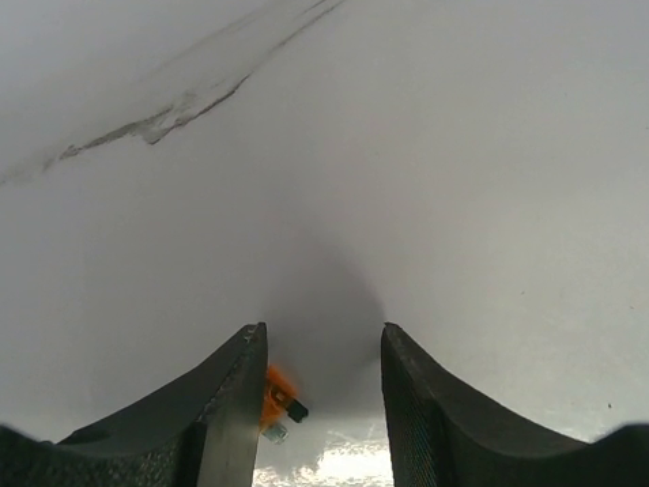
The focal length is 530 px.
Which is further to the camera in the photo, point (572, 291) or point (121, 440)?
point (572, 291)

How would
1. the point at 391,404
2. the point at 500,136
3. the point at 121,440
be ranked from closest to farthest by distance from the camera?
the point at 121,440 → the point at 391,404 → the point at 500,136

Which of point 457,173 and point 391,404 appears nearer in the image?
point 391,404

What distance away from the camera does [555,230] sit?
151mm

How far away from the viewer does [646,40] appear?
5.76 inches

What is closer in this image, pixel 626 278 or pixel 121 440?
pixel 121 440

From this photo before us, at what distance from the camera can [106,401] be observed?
153 mm

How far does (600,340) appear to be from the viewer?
6.07 inches

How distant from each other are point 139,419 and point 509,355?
0.363ft

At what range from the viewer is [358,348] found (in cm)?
15.3

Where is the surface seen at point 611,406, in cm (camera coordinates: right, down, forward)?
(8.6, 4.9, 15.6)

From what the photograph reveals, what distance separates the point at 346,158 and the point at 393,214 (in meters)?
0.020

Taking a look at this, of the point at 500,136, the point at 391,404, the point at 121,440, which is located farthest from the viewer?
the point at 500,136

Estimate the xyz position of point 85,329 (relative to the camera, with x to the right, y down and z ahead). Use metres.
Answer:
(-0.068, 0.025, 0.150)

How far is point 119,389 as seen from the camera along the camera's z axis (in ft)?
0.500

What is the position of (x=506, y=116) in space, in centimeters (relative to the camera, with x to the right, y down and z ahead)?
(5.0, -3.5, 14.7)

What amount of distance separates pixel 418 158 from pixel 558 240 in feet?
0.153

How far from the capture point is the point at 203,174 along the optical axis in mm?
147

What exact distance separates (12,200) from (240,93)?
0.228 ft

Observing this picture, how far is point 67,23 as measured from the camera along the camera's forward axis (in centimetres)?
14.2

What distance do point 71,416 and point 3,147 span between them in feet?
0.257

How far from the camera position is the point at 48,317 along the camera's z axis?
15.0 cm

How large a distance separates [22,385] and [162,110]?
0.292ft
